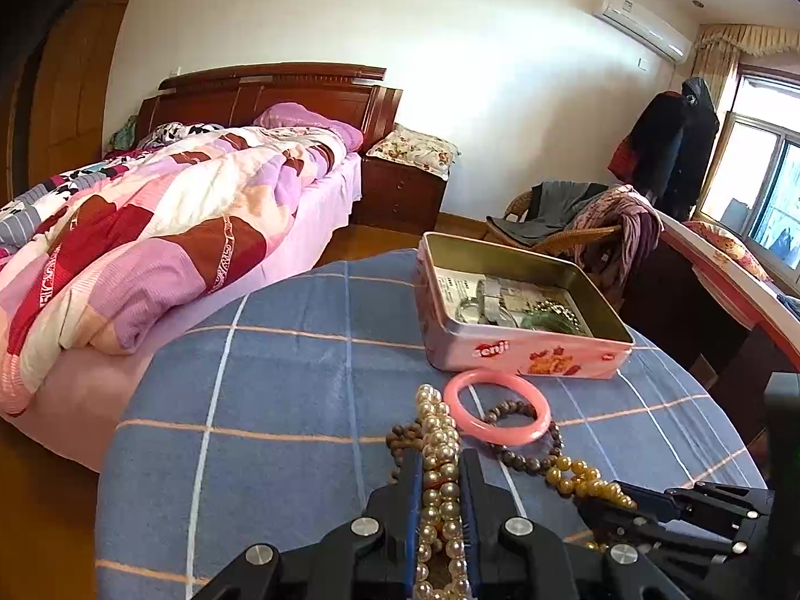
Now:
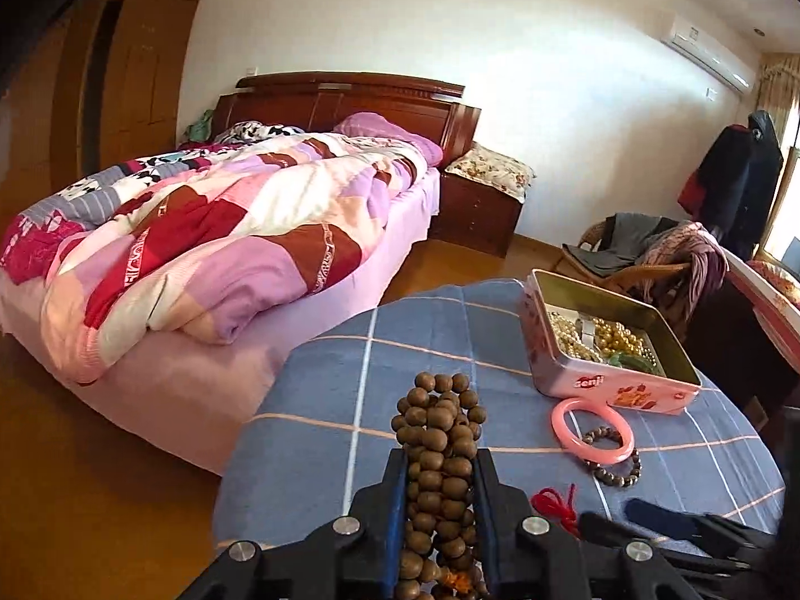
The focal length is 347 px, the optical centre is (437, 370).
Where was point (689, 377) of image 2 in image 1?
[619, 335]
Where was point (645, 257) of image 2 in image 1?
[574, 223]
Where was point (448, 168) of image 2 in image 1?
[369, 152]
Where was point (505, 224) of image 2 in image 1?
[429, 203]
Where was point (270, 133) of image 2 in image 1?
[190, 132]
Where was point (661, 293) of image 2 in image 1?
[593, 259]
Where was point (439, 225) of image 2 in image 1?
[362, 210]
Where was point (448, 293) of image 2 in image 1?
[331, 269]
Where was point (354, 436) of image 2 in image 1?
[205, 437]
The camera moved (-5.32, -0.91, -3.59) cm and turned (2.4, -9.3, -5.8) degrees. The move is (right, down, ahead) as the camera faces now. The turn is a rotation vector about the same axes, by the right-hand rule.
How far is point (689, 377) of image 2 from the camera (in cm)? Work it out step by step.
In image 1: (619, 335)
Lens distortion: too large to triangulate
Estimated depth ≈ 32.4 cm
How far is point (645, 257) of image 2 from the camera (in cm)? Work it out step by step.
In image 1: (574, 223)
Lens distortion: too large to triangulate
Estimated depth ≈ 113.8 cm
